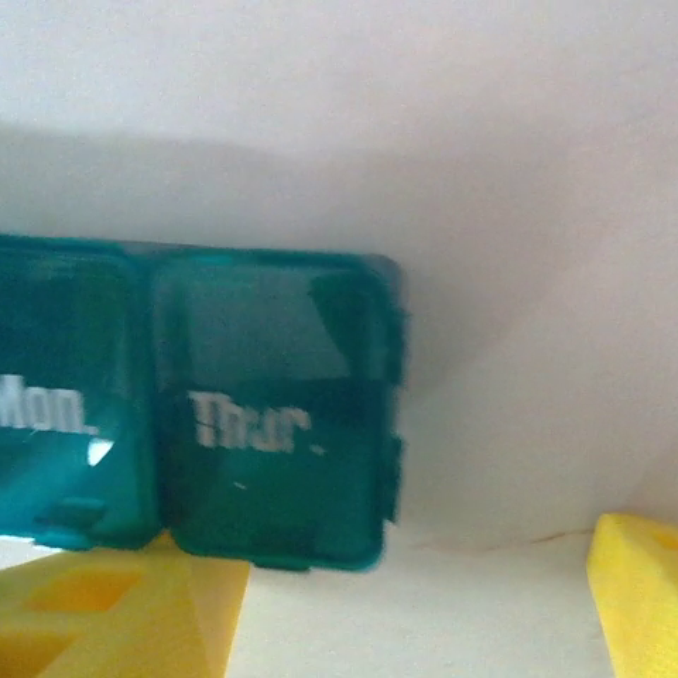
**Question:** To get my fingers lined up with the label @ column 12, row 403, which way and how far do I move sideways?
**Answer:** Left: 4.9cm.

